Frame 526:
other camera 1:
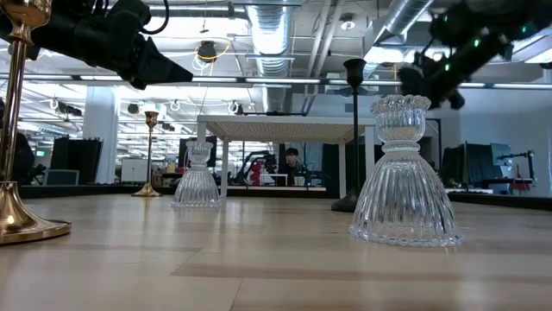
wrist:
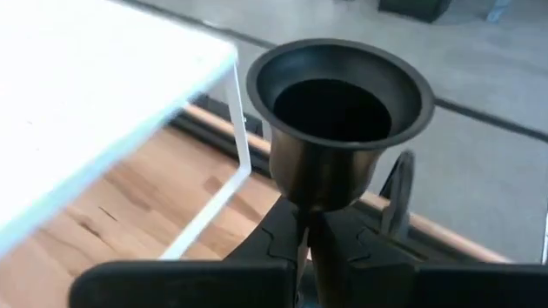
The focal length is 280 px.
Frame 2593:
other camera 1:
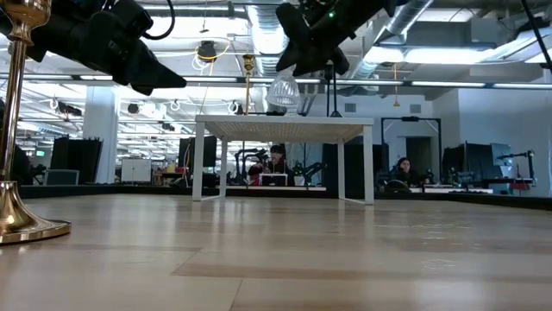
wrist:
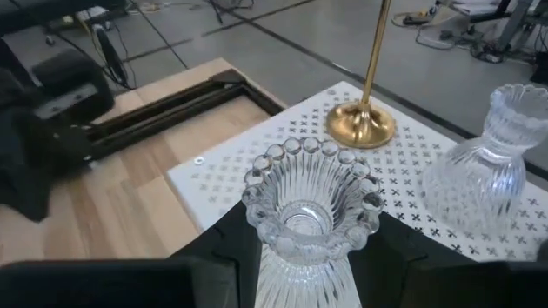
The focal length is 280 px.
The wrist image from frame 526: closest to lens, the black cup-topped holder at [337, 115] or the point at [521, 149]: The black cup-topped holder at [337, 115].
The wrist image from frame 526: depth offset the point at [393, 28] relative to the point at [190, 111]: 5.7 feet.
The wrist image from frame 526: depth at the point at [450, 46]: 6.4 feet.
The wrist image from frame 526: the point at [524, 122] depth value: 4.9 feet.
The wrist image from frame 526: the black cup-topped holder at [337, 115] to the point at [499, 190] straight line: 5.0 feet.
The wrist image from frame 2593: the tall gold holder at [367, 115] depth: 0.8 feet.
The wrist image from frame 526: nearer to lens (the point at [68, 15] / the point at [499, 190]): The point at [68, 15].
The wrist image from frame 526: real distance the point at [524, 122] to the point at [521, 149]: 0.7 feet.
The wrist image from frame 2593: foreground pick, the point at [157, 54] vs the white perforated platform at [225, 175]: The white perforated platform at [225, 175].
